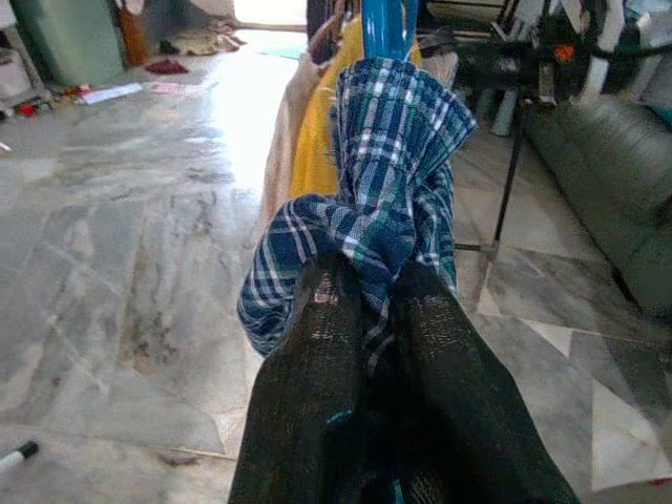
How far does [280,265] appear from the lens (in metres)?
0.107

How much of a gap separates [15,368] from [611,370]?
4.692 feet

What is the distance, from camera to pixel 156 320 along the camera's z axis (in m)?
1.075

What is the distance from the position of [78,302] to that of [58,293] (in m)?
0.067

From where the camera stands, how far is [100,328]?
1047 millimetres

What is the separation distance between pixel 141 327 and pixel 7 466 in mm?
360

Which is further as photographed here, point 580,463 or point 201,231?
point 201,231

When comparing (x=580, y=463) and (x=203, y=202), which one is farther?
(x=203, y=202)

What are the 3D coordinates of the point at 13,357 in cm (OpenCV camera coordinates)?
(-75.3, 24.5, 97.5)

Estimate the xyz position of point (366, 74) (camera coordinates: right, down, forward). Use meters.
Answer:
(0.006, -0.042, 0.101)

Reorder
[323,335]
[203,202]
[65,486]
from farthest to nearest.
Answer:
[203,202], [65,486], [323,335]

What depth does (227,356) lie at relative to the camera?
3.349 feet

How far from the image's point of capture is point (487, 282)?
4.163 ft

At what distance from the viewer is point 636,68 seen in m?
0.291

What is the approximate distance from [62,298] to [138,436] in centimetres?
45.8

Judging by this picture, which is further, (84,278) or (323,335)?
(84,278)

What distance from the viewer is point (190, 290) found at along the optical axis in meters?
1.154

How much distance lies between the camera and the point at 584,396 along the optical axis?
101.5 centimetres

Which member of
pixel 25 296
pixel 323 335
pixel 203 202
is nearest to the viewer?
pixel 323 335

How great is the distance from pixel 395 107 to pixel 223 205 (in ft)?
4.610

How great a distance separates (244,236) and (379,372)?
4.250 ft

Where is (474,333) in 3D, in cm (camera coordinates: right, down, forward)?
(2.2, 1.3, 6.8)

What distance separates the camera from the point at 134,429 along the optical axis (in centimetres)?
88.5
